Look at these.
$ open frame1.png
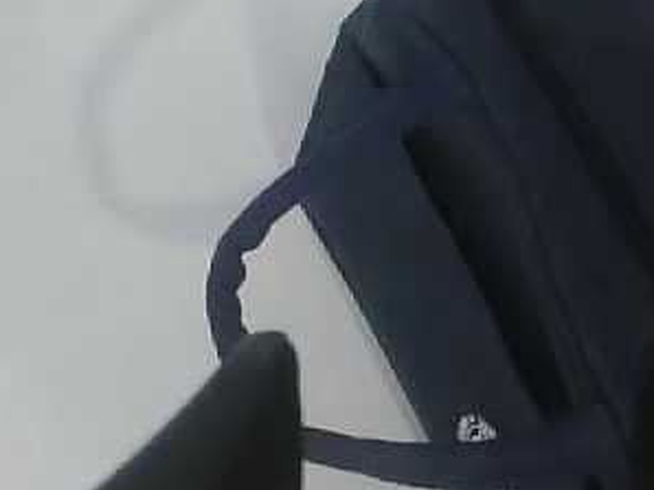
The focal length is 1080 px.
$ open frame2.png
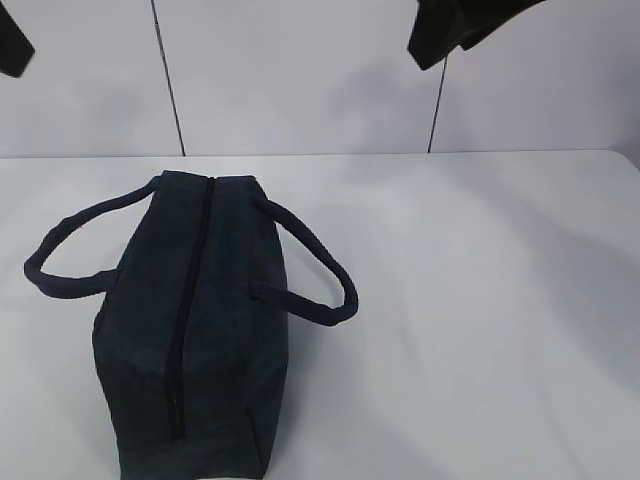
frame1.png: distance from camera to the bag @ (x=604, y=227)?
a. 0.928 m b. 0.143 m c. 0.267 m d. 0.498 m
c
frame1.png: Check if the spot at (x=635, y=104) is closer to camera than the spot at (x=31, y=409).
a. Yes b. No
a
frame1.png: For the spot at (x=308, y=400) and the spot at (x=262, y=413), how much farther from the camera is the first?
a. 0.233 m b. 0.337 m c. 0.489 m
b
